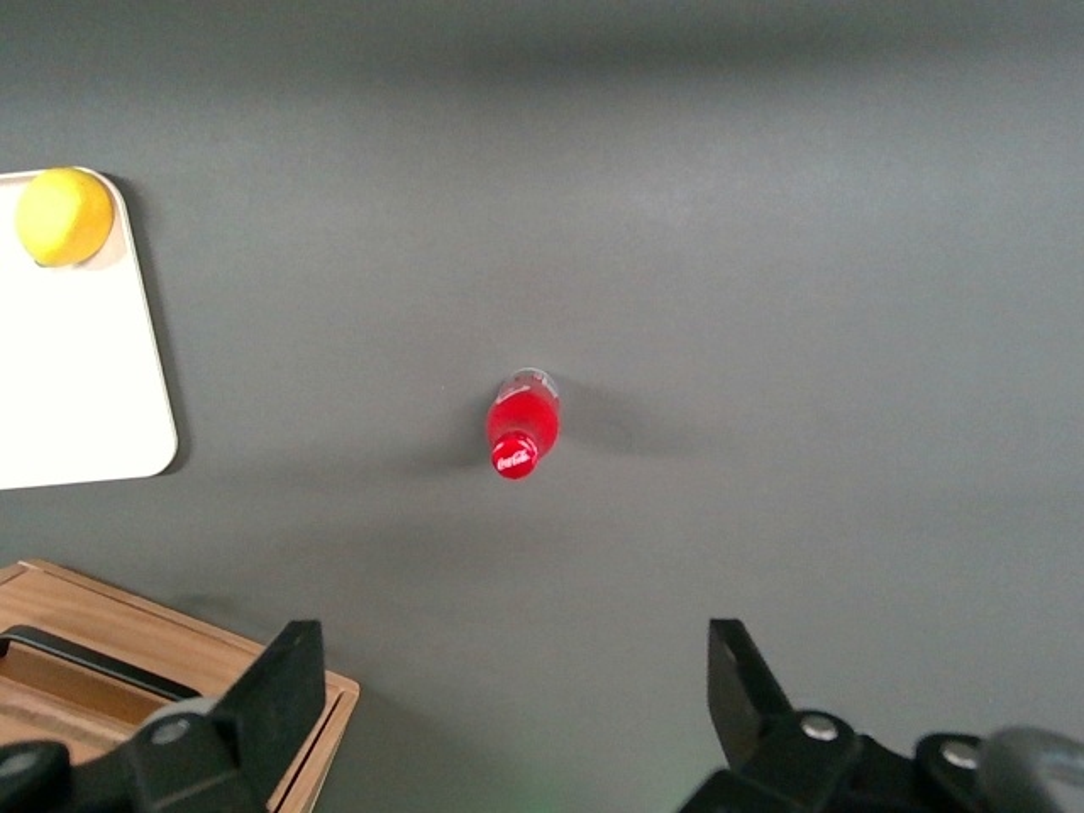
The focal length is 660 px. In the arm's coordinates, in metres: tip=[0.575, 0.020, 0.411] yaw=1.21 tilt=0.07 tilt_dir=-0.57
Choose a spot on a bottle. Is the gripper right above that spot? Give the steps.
Bottle: at (525, 414)
Where the gripper would land: (546, 378)
Offset right in the picture ≈ -0.013 m
Offset up in the picture ≈ -0.009 m
Picture right, in the arm's axes = (cos(yaw), sin(yaw)) = (cos(1.21), sin(1.21)) = (0.353, 0.936)
Picture up, in the arm's axes = (-sin(yaw), cos(yaw)) = (-0.936, 0.353)
Move = offset right * picture right + offset up * picture up = -0.013 * (0.353, 0.936) + (-0.009) * (-0.936, 0.353) = (0.004, -0.015) m
New position = tip + move = (0.575, 0.020) + (0.004, -0.015) = (0.579, 0.005) m
Length of the move = sqrt(0.004^2 + (-0.015)^2) = 0.016 m
Lined up (within 0.02 m)? 0.016 < 0.02, so yes
